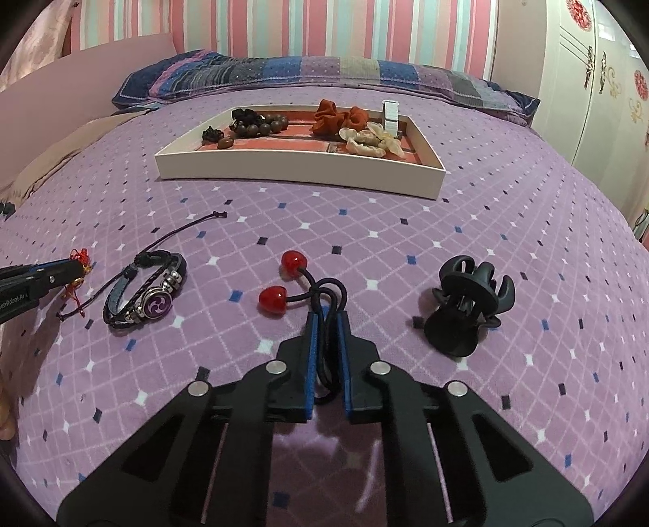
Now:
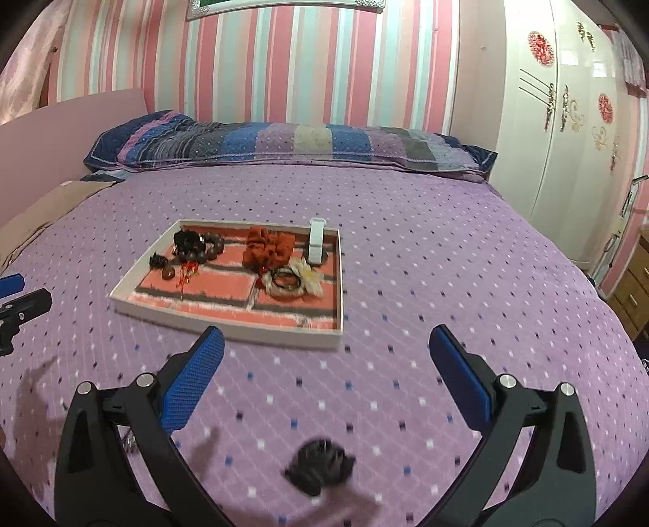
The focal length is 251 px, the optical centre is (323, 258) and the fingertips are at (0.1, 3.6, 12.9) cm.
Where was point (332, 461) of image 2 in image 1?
[490, 280]
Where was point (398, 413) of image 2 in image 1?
[516, 263]
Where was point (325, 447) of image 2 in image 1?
[469, 269]
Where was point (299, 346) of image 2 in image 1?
[394, 192]
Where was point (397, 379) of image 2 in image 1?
[502, 232]
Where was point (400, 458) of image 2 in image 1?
[534, 309]
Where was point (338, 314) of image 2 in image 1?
[431, 166]
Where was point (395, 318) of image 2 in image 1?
[481, 186]
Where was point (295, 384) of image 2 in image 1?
[400, 223]
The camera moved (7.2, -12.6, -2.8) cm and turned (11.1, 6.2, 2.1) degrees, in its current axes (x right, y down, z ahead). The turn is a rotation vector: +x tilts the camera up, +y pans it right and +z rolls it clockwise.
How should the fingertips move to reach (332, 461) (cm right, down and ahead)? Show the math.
Match in image 1: (490, 280)
Lens distortion: too large to triangulate
Depth by eye ≈ 14.5 cm
Right of the camera ≈ 0.6 cm
Down from the camera ≈ 15.5 cm
Offset = (right, down, depth) - fingertips = (0.6, 15.5, 14.5) - (0.1, 3.6, 12.9) = (0.5, 11.9, 1.6) cm
Between the fingers? no
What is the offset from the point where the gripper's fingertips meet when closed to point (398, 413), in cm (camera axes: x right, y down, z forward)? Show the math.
Match in image 1: (516, 263)
Lens distortion: too large to triangulate
Depth by eye ≈ 21.2 cm
Right of the camera ≈ 7.6 cm
Down from the camera ≈ 15.9 cm
Offset = (right, down, depth) - fingertips = (7.6, 15.9, 21.2) - (0.1, 3.6, 12.9) = (7.5, 12.3, 8.3) cm
Between the fingers? no
